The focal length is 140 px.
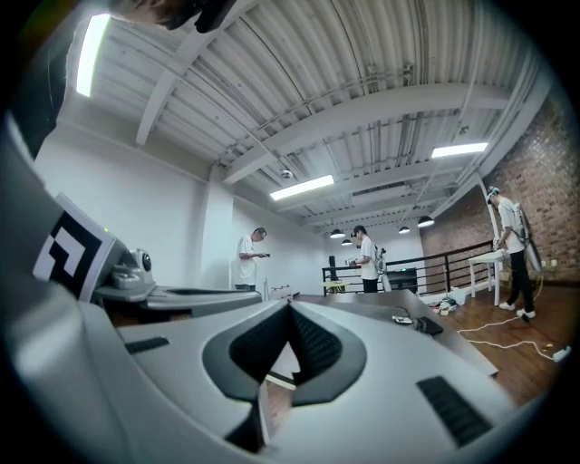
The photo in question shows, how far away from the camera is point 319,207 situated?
484.9 cm

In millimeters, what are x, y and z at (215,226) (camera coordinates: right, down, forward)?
(-1280, -82, 2155)

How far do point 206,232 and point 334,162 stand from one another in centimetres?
272.8

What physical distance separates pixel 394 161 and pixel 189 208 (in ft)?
13.890

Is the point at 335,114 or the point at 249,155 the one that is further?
the point at 249,155

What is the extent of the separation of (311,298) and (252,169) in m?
4.007

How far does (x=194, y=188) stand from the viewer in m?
2.109

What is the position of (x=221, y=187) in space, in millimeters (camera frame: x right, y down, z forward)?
(-1296, -828, 2350)

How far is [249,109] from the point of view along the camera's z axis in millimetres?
1426

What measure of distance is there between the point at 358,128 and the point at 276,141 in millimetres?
1305

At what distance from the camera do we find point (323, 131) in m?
1.480

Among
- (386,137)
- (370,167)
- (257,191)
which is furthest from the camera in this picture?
(257,191)

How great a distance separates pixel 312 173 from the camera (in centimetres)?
286.5

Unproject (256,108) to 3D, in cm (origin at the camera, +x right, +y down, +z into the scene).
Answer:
(-44.6, -164.6, 143.3)

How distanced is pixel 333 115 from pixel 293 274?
414.9 cm

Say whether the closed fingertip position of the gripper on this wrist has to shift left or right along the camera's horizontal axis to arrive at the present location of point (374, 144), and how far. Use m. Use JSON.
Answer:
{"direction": "right", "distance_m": 1.557}

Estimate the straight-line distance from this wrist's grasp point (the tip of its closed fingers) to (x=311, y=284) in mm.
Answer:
5587

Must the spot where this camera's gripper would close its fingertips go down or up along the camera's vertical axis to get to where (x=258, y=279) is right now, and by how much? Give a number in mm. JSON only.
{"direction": "down", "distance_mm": 1118}

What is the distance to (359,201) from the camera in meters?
3.565

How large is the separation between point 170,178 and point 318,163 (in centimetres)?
272.3

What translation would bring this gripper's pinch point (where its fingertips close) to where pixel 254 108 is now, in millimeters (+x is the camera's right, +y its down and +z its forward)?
(-475, -1698, 1321)

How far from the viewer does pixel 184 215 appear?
1928 mm

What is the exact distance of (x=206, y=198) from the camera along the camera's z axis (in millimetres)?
2167

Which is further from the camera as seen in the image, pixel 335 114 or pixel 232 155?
pixel 232 155

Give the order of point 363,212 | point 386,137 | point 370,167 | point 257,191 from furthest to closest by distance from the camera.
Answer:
point 363,212 > point 257,191 > point 370,167 > point 386,137

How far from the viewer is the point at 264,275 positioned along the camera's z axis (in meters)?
3.284

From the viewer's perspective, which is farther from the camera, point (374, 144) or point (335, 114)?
point (374, 144)
